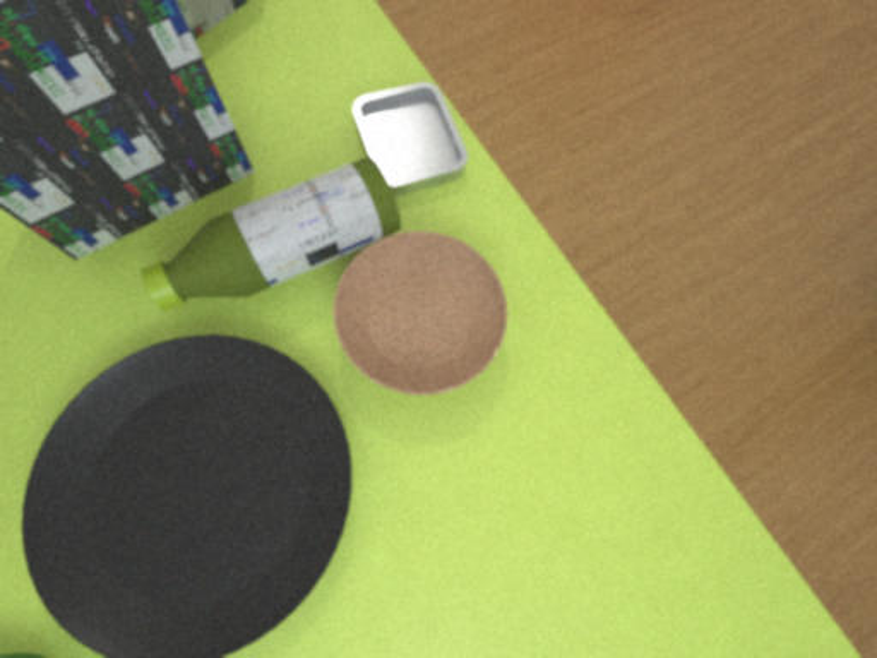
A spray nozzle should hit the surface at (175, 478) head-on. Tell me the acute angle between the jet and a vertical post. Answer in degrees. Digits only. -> 0
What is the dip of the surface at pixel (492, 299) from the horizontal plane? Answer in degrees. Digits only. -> 54
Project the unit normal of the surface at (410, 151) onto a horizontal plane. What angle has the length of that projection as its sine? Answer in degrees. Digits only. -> 0
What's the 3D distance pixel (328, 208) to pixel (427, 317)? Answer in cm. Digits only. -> 10.0
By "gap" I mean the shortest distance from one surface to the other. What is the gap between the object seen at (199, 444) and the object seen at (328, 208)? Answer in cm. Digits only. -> 1.8
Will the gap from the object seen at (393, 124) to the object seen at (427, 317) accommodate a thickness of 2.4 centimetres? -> Yes.
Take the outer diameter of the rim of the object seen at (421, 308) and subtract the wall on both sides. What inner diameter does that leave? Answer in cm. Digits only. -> 11.1
